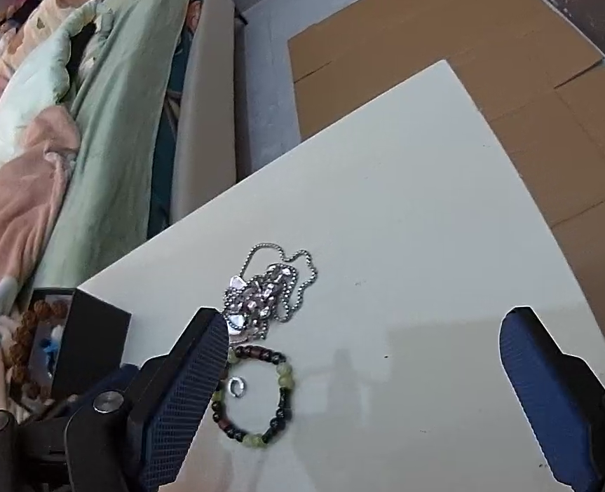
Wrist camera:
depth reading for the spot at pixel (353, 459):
199 mm.
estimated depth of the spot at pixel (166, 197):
706 mm.
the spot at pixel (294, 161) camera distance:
311 mm.
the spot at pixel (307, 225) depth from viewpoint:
279 mm.
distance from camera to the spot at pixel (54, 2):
1383 mm.
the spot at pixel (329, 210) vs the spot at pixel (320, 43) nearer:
The spot at pixel (329, 210).
